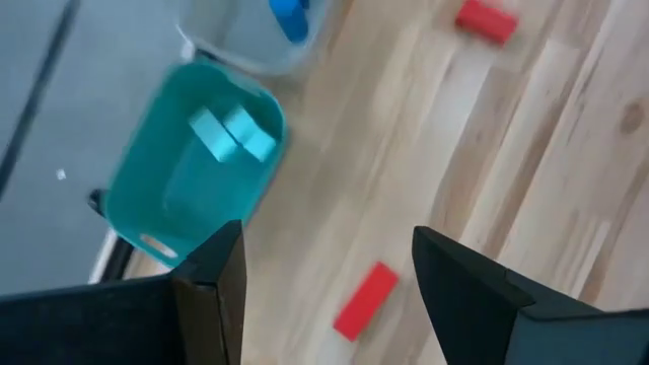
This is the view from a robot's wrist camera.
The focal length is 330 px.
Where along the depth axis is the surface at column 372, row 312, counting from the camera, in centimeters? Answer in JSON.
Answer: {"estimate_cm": 36.7}
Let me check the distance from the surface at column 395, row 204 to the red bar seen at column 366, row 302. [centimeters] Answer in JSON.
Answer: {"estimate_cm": 11.6}
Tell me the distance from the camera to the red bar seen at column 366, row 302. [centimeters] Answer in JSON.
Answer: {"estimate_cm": 37.0}
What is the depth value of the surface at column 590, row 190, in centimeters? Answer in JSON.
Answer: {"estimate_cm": 34.1}
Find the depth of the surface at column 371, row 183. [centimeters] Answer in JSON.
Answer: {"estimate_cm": 37.8}
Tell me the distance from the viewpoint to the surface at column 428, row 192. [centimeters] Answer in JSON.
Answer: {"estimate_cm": 36.7}
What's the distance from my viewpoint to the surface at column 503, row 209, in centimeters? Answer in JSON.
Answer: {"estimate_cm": 35.4}
